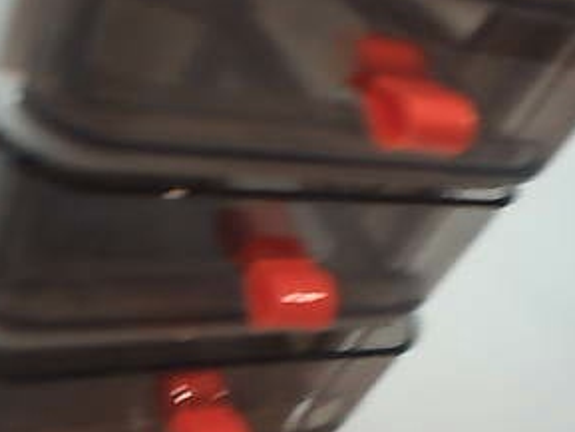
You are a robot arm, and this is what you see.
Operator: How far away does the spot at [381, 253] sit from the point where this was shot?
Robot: Along the camera's viewing axis, the spot at [381, 253] is 22 cm out.
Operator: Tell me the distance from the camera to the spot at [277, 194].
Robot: From the lens, the spot at [277, 194] is about 19 cm away.
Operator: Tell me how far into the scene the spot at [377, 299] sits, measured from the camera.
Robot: The z-distance from the camera to the spot at [377, 299] is 23 cm.
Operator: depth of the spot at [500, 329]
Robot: The camera sees the spot at [500, 329] at a depth of 36 cm.
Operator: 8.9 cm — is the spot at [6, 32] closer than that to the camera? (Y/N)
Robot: N
